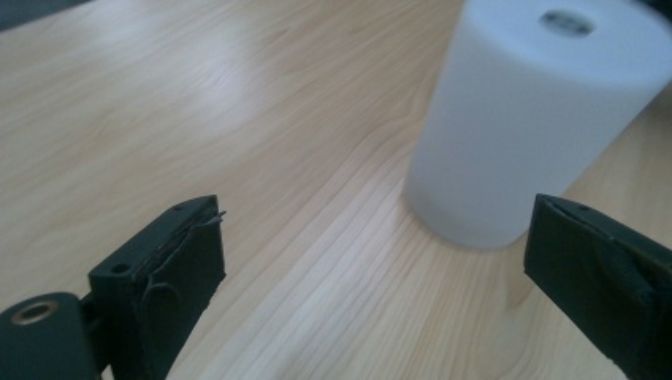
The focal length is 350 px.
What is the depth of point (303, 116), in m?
0.271
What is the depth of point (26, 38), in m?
0.312
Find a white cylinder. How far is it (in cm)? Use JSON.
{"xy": [558, 64], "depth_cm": 12.2}
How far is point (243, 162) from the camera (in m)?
0.240
